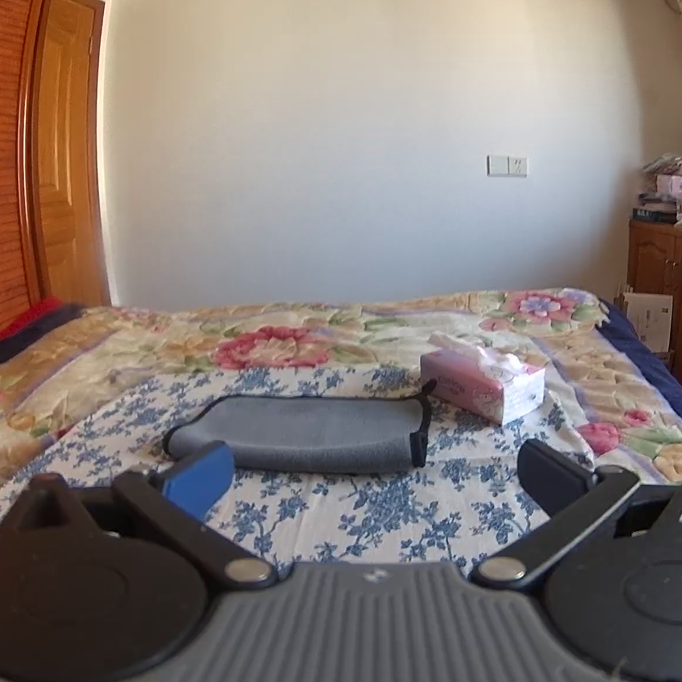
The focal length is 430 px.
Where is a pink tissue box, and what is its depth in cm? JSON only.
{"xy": [506, 400], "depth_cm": 50.4}
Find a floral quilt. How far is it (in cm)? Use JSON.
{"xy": [104, 384], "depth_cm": 71.2}
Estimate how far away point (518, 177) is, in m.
1.66
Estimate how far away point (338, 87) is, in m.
1.59
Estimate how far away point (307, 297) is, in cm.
190.7
